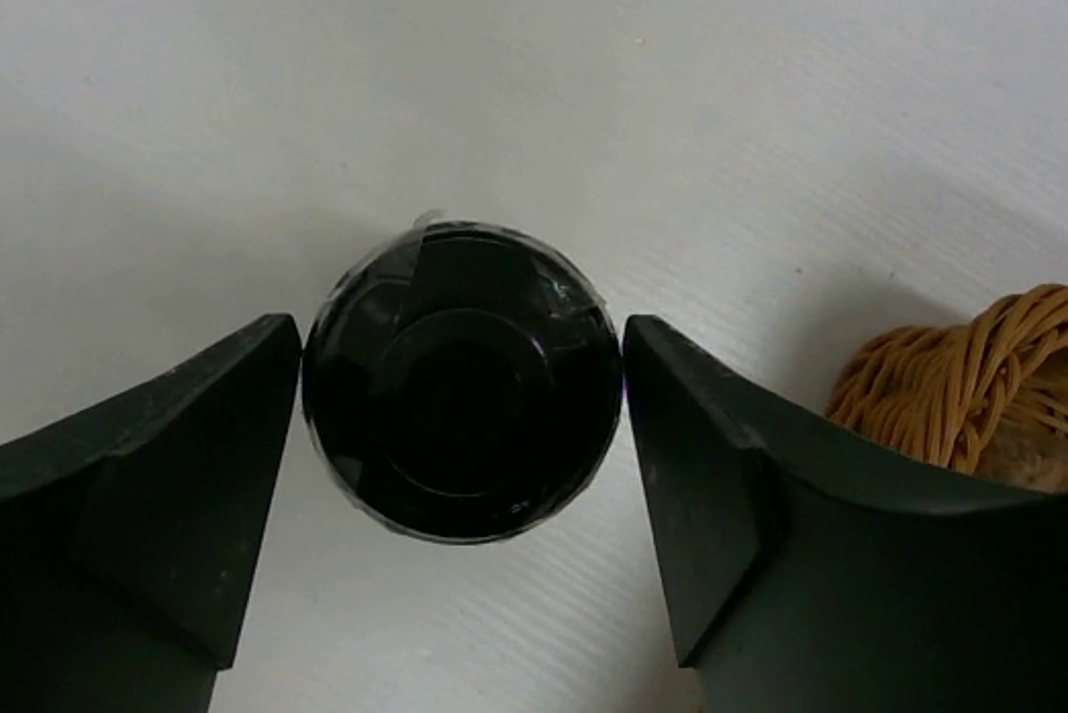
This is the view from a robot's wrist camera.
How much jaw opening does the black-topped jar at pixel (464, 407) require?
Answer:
0.057m
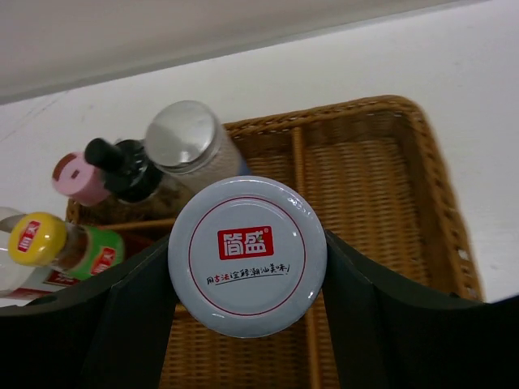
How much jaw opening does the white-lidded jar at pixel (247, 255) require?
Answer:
0.060m
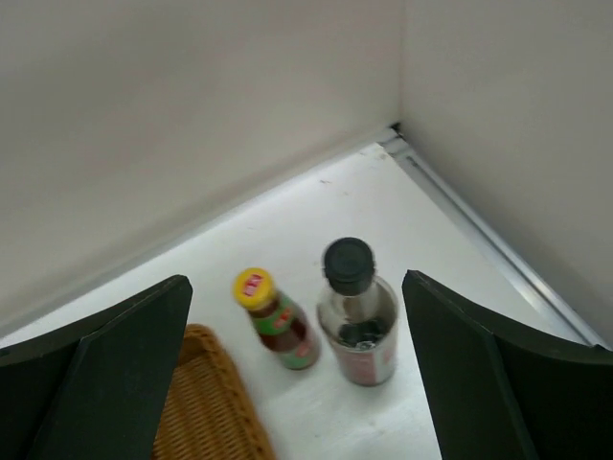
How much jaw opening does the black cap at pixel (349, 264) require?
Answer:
0.029m
